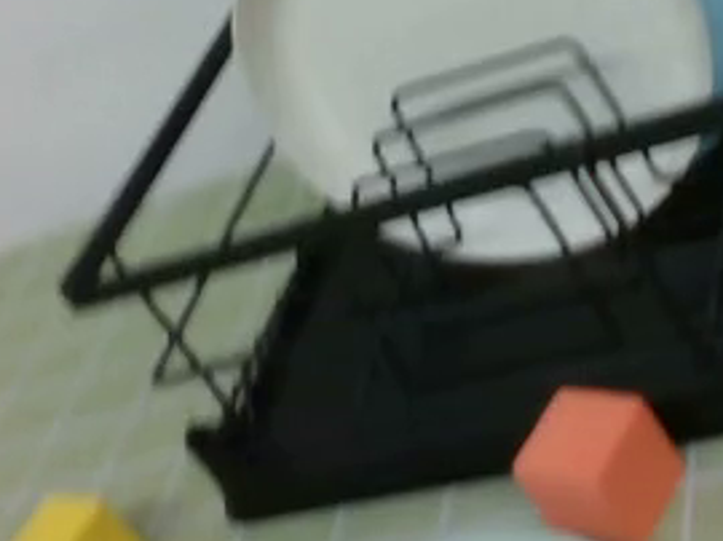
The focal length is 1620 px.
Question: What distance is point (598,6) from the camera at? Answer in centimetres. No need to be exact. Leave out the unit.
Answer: 59

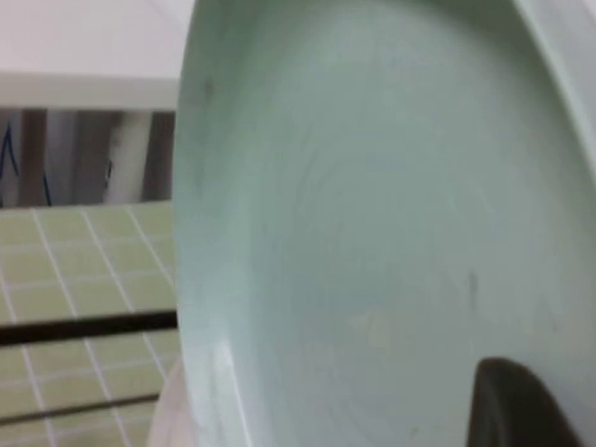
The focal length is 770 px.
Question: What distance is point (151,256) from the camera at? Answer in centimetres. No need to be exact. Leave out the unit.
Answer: 61

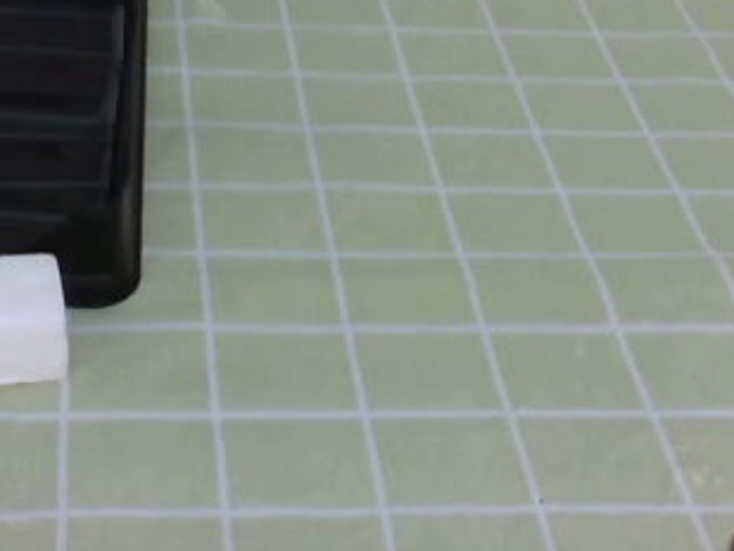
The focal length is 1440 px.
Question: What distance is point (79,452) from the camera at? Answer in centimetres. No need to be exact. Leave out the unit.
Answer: 44

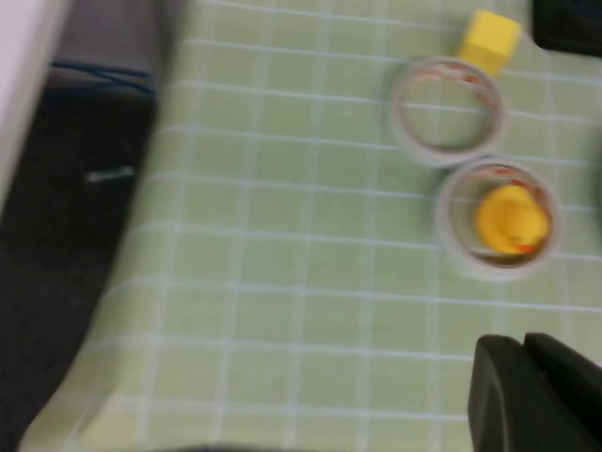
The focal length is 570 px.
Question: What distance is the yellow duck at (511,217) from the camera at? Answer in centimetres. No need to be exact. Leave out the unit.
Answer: 41

